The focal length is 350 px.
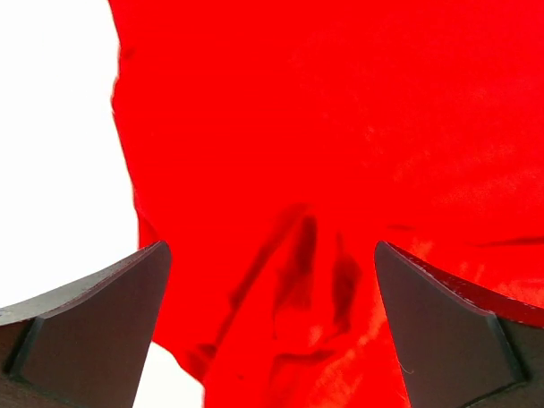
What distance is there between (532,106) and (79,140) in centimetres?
26.4

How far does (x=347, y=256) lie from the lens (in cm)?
19.3

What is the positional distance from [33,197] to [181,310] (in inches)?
4.15

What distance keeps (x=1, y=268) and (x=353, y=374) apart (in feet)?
0.723

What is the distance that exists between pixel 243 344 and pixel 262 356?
0.015 metres

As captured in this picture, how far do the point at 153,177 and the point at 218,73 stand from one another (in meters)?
0.068

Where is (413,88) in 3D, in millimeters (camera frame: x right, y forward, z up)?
(82, 202, 67)

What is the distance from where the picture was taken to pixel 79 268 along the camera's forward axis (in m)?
0.204

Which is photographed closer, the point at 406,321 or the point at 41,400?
the point at 41,400

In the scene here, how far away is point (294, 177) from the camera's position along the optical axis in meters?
0.204

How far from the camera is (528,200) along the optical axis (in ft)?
0.708

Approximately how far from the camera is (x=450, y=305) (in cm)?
8.5

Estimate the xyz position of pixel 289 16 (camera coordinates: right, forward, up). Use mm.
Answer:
(9, 189, 101)

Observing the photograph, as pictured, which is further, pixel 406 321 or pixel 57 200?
pixel 57 200

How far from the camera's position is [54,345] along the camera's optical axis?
73 millimetres

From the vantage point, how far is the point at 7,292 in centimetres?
20.3

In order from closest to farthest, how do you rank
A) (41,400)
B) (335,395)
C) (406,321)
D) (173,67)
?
(41,400), (406,321), (173,67), (335,395)

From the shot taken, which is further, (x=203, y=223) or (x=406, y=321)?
(x=203, y=223)

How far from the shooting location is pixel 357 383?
221mm

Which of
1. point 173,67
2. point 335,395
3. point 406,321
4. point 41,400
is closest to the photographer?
point 41,400

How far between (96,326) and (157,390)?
0.161 m

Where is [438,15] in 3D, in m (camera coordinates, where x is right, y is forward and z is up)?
(0.094, 0.196, 0.106)

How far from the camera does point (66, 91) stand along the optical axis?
0.621 feet
